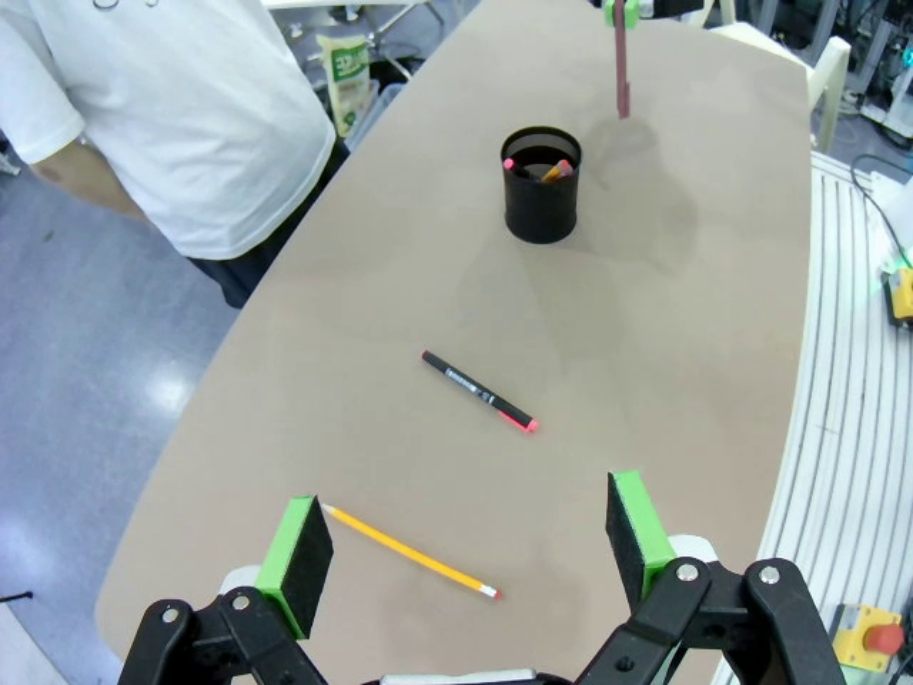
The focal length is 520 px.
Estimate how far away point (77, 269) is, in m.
2.019
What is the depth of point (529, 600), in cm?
41.1
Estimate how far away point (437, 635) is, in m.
0.406
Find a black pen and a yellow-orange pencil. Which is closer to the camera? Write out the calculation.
Black pen: at (528, 424), depth ≈ 47.1 cm
Yellow-orange pencil: at (451, 574), depth ≈ 42.3 cm
Depths: 42.3 < 47.1
Closer to the camera: yellow-orange pencil
